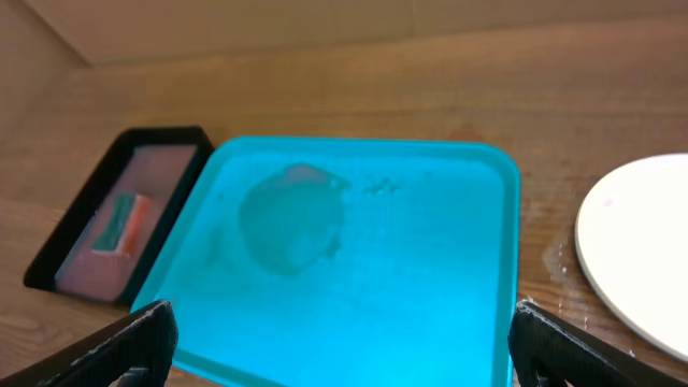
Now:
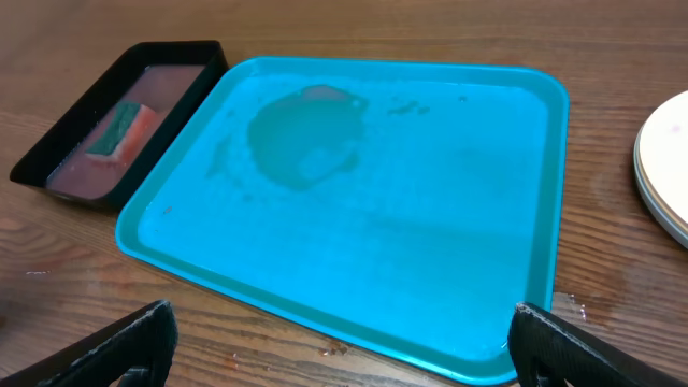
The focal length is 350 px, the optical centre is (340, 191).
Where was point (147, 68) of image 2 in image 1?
[137, 149]
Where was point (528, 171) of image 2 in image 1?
[489, 248]
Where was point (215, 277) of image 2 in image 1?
[223, 370]
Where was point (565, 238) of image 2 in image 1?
hidden
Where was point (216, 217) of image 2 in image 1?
[218, 308]
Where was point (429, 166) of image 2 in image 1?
[403, 246]
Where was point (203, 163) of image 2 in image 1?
[201, 252]
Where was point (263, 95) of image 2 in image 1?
[249, 176]
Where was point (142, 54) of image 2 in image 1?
[130, 138]
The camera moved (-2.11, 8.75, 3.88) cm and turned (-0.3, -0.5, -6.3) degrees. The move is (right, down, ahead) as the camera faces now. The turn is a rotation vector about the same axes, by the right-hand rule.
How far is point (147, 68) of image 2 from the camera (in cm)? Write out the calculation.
In image 1: (137, 149)
Lens distortion: small
With the camera's turn undone = (137, 149) rotated by (0.3, 0.5, 6.3) degrees = (147, 126)
Disparity in y = 126 - 68 = 58 px
Pixels from centre = 126 - 191 = -65 px
Depth = (focal length × move down - pixels from centre × move ahead) / disparity = (350 × 8.75 - (-65) × 3.88) / 58 = (3062.5 - (-252.2)) / 58 = 3314.7 / 58 = 57.1 cm
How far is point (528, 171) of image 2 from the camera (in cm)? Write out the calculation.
In image 1: (489, 248)
Lens distortion: small
With the camera's turn undone = (489, 248) rotated by (0.3, 0.5, 6.3) degrees = (485, 263)
Disparity in y = 263 - 171 = 92 px
Pixels from centre = 263 - 191 = 72 px
Depth = (focal length × move down - pixels from centre × move ahead) / disparity = (350 × 8.75 - 72 × 3.88) / 92 = (3062.5 - 279.36) / 92 = 2783.14 / 92 = 30.3 cm
